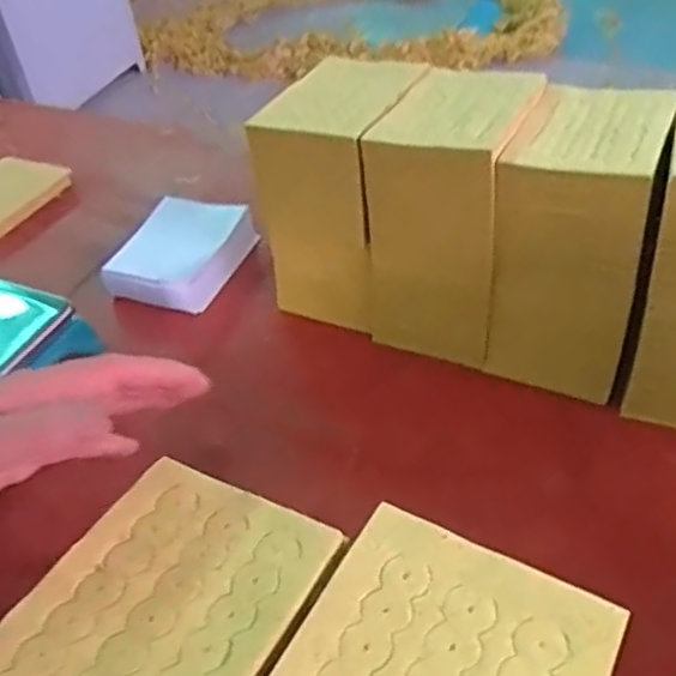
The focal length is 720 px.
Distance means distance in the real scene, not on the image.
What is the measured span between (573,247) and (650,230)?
0.202ft

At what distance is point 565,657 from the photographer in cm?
29.1

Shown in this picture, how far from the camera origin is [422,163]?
2.016ft

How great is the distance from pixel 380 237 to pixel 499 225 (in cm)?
11.8

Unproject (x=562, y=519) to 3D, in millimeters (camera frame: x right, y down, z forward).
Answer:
(184, 149, 593)

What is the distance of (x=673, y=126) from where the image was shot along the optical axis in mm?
593

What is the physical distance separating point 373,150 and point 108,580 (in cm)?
42.1

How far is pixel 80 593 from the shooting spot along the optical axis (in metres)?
0.330

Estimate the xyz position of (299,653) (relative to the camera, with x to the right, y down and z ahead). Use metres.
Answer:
(-0.016, 0.131, 0.301)

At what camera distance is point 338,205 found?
67.9 cm

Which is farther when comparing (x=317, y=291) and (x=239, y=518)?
(x=317, y=291)

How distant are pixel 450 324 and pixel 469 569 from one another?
384 millimetres

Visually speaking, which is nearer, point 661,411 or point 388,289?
point 661,411

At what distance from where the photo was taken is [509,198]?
1.964 feet

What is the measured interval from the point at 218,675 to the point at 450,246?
0.443 metres

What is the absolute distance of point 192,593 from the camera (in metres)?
0.327

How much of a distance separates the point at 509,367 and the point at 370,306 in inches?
5.92

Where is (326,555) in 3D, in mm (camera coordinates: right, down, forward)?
(-5, 101, 335)

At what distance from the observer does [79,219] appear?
0.926 m

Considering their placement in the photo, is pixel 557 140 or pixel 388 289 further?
pixel 388 289

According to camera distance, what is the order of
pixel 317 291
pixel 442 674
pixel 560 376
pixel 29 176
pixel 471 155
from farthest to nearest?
pixel 29 176
pixel 317 291
pixel 560 376
pixel 471 155
pixel 442 674

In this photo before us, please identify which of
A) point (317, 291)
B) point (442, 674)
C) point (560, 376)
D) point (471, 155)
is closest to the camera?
point (442, 674)

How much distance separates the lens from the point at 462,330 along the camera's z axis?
68.6cm
